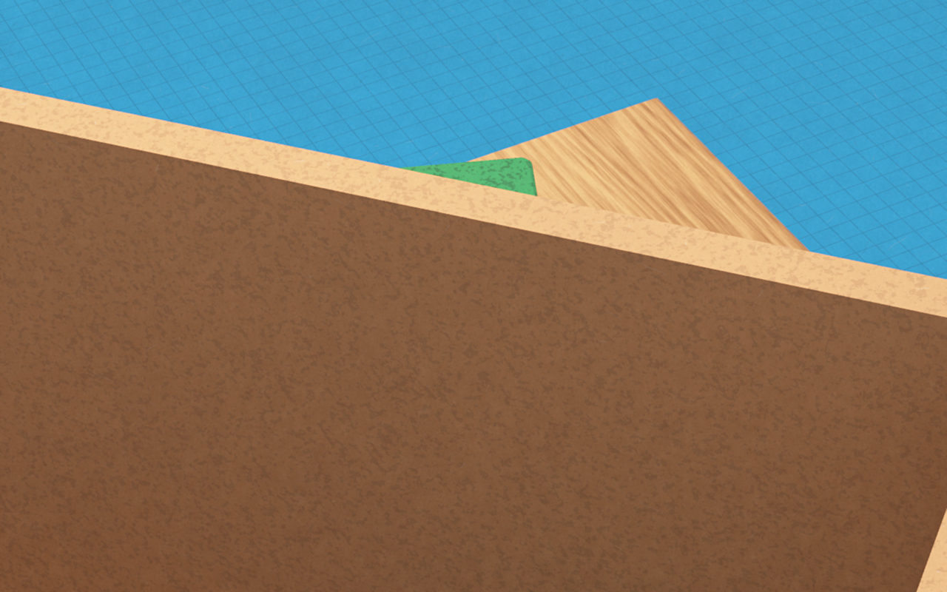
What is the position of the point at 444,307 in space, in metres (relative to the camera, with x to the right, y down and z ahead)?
(-0.005, 0.002, 0.493)

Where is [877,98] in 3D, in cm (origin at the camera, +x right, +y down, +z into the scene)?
(31.9, -15.6, 208.9)

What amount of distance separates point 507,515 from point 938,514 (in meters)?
0.089

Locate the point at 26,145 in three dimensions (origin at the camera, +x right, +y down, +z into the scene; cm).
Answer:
(-8.6, -2.9, 50.8)

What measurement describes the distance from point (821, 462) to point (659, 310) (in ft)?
0.137

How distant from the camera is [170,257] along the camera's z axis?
512mm

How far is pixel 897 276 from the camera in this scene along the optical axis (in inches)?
18.04

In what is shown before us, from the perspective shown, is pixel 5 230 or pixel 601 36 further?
pixel 601 36

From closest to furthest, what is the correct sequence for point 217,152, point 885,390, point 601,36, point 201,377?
point 885,390 < point 217,152 < point 201,377 < point 601,36

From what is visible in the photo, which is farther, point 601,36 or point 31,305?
point 601,36

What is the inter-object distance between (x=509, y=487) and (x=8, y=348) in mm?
111

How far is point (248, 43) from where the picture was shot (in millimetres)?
2188

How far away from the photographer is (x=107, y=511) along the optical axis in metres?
0.568

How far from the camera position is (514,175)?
2.357 ft

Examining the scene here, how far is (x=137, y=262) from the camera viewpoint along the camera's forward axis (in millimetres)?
516

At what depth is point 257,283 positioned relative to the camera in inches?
19.97

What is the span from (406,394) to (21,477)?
4.20 inches

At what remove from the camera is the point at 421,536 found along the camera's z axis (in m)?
0.535

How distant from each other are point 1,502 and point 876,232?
1.438 metres

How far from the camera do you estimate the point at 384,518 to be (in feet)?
1.758

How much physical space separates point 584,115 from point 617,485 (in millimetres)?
1595

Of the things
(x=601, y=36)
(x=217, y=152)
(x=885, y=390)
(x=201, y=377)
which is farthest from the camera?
(x=601, y=36)
